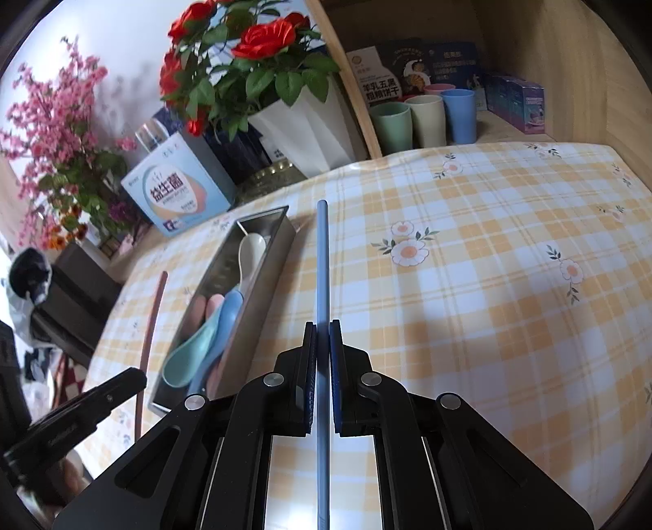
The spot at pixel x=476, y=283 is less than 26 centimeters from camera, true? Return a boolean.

true

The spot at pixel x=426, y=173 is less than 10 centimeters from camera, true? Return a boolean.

false

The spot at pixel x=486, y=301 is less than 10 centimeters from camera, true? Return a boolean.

false

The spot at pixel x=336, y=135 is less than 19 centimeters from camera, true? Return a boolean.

false

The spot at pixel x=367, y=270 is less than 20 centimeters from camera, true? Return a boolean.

false

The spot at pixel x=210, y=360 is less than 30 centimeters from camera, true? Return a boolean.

true

